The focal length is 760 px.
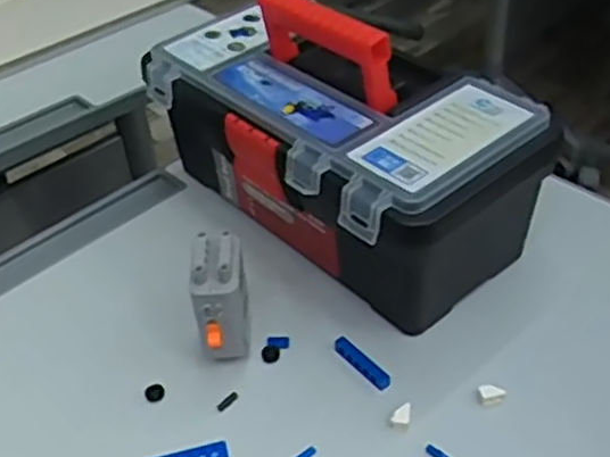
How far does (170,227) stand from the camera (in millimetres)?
639

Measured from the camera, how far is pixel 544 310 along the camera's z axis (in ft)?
1.94

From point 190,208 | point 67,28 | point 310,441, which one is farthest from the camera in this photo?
point 67,28

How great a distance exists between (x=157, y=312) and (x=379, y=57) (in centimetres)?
25.3

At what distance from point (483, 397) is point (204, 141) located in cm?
29.5

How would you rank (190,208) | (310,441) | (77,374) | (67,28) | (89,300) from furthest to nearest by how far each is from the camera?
(67,28) > (190,208) > (89,300) > (77,374) > (310,441)

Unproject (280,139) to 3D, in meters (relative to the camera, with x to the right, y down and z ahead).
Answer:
(-0.017, -0.062, 0.526)

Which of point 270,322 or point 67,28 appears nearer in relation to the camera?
point 270,322

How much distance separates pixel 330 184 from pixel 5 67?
0.58 metres

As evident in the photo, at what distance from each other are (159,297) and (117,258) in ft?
0.18

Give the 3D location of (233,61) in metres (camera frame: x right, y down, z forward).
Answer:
(-0.057, -0.133, 0.603)

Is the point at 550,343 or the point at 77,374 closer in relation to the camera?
the point at 77,374

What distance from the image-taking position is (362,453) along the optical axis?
469 millimetres

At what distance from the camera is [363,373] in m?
0.52

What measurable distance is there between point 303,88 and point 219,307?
0.589ft

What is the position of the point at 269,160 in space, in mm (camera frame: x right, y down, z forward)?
(-26, -48, 541)

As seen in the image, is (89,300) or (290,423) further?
(89,300)

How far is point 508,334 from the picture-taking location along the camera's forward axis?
596 mm

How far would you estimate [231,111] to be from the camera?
0.55 metres

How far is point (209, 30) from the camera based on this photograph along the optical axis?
638 millimetres

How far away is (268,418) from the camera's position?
0.50 m

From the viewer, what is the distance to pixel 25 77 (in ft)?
3.08

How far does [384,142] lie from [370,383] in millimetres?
164
